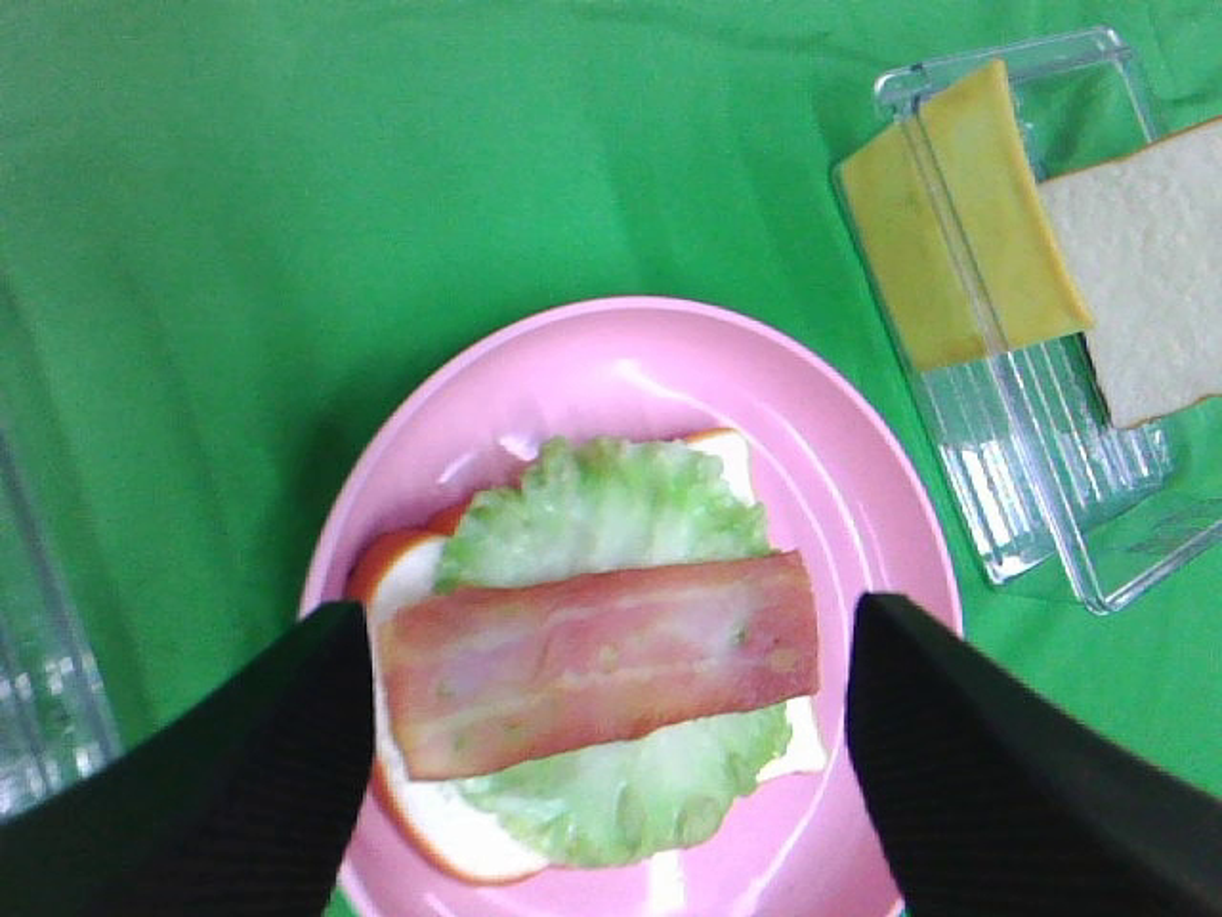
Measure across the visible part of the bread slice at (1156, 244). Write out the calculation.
True size ~ 9.8 cm
Edge pixels: (1130, 157), (1203, 398)
Apparent size = sqrt((1203 - 1130)**2 + (398 - 157)**2) = 252 px
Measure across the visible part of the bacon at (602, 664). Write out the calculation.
True size ~ 4.3 cm
Edge pixels: (585, 576), (616, 737)
Apparent size = sqrt((616 - 585)**2 + (737 - 576)**2) = 164 px
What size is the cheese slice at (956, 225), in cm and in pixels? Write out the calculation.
True size ~ 8.3 cm
Edge pixels: (918, 114), (1000, 350)
Apparent size = sqrt((1000 - 918)**2 + (350 - 114)**2) = 250 px
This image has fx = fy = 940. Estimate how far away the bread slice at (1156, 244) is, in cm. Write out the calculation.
Depth = focal length * true size / apparent size = 940 * 9.8 / 252 = 36.6 cm
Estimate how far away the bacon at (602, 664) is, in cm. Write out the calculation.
Depth = focal length * true size / apparent size = 940 * 4.3 / 164 = 24.6 cm
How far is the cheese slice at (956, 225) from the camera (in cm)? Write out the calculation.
Depth = focal length * true size / apparent size = 940 * 8.3 / 250 = 31.2 cm
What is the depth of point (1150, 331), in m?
0.377
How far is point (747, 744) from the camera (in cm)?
27.1
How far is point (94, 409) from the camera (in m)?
0.233
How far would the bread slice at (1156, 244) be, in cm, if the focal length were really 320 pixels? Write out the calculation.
Depth = focal length * true size / apparent size = 320 * 9.8 / 252 = 12.4 cm
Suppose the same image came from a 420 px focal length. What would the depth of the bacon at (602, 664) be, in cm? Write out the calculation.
Depth = focal length * true size / apparent size = 420 * 4.3 / 164 = 11.0 cm
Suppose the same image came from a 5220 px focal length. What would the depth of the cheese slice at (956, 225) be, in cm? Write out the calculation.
Depth = focal length * true size / apparent size = 5220 * 8.3 / 250 = 173.3 cm
